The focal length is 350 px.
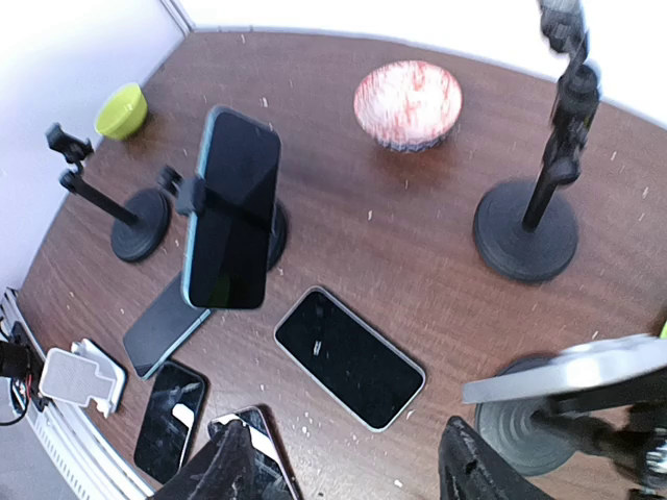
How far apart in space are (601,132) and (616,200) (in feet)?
0.321

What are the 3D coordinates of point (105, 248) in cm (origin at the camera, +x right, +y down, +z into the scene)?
(-36.2, 0.2, 46.8)

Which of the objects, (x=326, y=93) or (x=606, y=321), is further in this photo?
(x=326, y=93)

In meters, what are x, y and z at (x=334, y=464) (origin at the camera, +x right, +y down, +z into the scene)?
(-0.004, 0.206, 0.294)

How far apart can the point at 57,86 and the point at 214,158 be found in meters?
0.596

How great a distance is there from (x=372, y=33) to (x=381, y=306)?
1.415ft

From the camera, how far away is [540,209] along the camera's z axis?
0.274 metres

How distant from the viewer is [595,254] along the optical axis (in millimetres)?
300

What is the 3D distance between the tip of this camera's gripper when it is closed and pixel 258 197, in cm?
20.8

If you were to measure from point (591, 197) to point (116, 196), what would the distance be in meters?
0.675

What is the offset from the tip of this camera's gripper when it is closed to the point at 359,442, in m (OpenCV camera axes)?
(0.018, 0.128, 0.205)

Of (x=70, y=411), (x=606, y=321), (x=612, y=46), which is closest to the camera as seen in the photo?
(x=606, y=321)

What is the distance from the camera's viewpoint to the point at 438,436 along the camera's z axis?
0.925 ft

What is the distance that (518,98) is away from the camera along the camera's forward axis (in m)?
0.388

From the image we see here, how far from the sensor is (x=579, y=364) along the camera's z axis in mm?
68

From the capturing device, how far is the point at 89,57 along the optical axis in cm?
52.7

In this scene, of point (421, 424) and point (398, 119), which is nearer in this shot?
point (421, 424)

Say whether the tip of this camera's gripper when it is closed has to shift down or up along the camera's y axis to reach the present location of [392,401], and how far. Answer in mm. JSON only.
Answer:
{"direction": "down", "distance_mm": 85}

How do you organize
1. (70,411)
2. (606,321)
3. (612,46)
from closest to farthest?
(606,321) < (612,46) < (70,411)

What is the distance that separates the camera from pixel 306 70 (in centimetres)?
49.1

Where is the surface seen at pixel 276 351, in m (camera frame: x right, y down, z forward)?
(-0.063, 0.107, 0.348)

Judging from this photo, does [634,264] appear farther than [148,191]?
No

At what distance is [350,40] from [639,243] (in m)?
0.495

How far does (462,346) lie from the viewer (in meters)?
0.307

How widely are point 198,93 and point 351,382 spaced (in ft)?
1.711

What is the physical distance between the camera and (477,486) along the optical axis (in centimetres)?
6.2

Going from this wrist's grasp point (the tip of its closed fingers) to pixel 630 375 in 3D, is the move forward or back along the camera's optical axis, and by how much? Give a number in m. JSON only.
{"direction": "back", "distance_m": 0.031}
